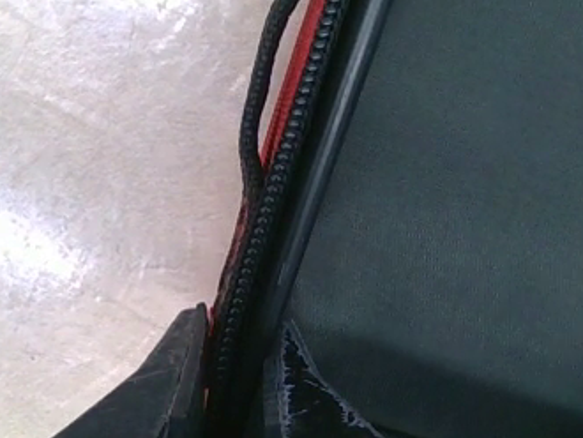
Is the surface at column 559, row 389 nearer to the point the photo was taken from than the surface at column 262, row 211?
A) Yes
B) No
-> B
depth of the surface at column 131, row 129
A) 53 millimetres
B) 99 millimetres
C) 28 millimetres
D) 186 millimetres
-> D
What is the depth value of the surface at column 101, row 322?
A) 195 millimetres
B) 126 millimetres
-> A
Checking: how far is the surface at column 13, row 262 from my camera right now?
A) 1653 millimetres
B) 390 millimetres
C) 803 millimetres
D) 190 millimetres
-> D
Does the surface at column 366, row 283 sit beyond the 400 millimetres mark from the camera?
A) Yes
B) No
-> B
Please tell me the depth of the surface at column 20, row 2 as seen from the camera.
A) 468 millimetres
B) 288 millimetres
C) 760 millimetres
D) 178 millimetres
-> D
